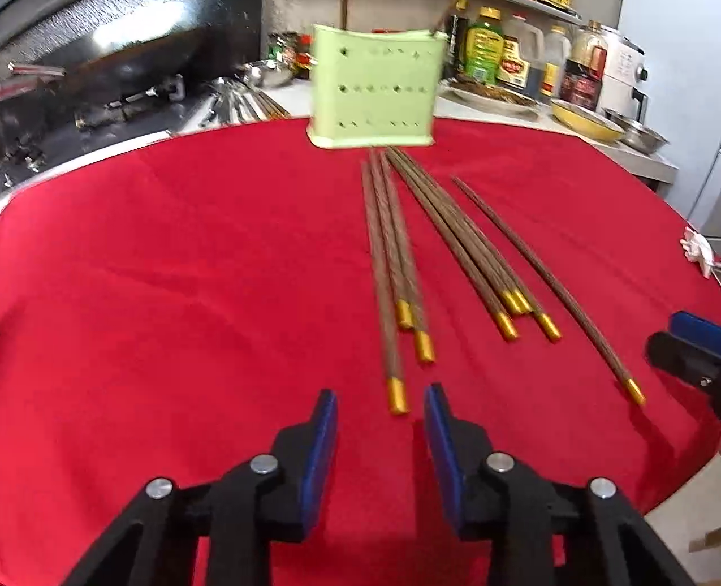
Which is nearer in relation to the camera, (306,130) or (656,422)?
(656,422)

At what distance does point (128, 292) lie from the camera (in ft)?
0.626

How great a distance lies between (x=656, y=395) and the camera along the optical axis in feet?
0.486

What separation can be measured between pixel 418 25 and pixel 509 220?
76.3 centimetres

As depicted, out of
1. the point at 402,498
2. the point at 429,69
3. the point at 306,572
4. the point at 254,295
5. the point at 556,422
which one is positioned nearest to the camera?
the point at 306,572

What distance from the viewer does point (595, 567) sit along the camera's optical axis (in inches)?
1.53

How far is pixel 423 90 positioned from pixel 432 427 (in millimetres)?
354

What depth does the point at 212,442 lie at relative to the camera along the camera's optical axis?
131 millimetres

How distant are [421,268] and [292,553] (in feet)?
0.563

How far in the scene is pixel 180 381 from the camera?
5.92 inches

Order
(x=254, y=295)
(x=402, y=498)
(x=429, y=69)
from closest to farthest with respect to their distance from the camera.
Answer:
(x=402, y=498), (x=254, y=295), (x=429, y=69)

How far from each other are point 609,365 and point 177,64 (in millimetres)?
744

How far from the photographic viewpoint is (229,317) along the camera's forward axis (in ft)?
0.593

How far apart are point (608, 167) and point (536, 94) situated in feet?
1.582

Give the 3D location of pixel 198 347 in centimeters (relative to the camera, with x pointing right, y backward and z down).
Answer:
(-8.4, -16.5, 2.7)

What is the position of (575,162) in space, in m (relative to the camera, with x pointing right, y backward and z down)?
(0.305, -0.408, -0.195)

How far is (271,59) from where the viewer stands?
65.7 cm

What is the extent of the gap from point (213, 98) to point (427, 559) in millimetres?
751

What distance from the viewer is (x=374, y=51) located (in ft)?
0.942

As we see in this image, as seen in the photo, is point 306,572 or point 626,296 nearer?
point 306,572

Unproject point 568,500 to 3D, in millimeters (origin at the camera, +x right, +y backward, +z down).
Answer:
(48, -59, 48)

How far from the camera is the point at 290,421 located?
141 millimetres

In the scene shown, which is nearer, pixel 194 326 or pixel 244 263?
pixel 194 326
